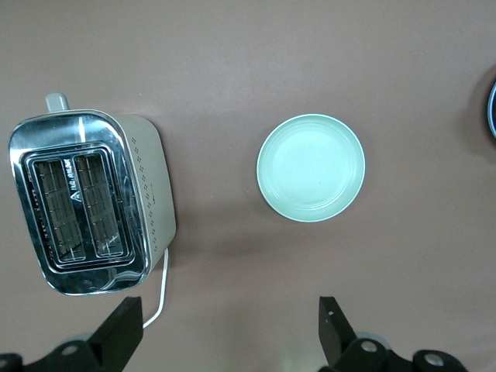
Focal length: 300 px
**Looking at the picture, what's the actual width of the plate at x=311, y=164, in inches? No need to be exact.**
I'd put it at 8 inches.

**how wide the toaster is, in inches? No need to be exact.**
About 9 inches across.

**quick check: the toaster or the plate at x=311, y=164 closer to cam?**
Going with the toaster.

